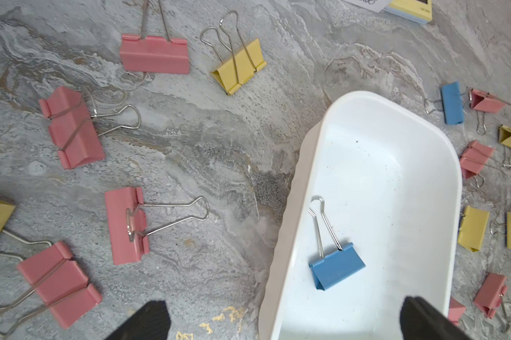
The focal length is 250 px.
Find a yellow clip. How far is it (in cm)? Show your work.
Pixel: (471, 232)
Opposite edges: (467, 248), (478, 209)
Apparent span = sqrt((478 - 467)**2 + (248 - 209)**2) = 41 px
Actual span ~ 5.1 cm
Depth = focal length * actual span / apparent span = 250 * 5.1 / 41 = 31.1 cm
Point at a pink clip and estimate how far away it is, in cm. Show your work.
Pixel: (488, 298)
Opposite edges: (482, 311), (502, 275)
Apparent span = sqrt((502 - 482)**2 + (311 - 275)**2) = 41 px
Actual span ~ 5.2 cm
Depth = focal length * actual span / apparent span = 250 * 5.2 / 41 = 31.7 cm
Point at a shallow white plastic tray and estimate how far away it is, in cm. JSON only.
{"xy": [377, 160], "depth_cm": 28.5}
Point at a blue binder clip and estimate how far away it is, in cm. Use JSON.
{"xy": [336, 266], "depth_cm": 24.3}
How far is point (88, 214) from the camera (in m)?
0.19
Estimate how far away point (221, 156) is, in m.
0.23
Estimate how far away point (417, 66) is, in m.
0.33
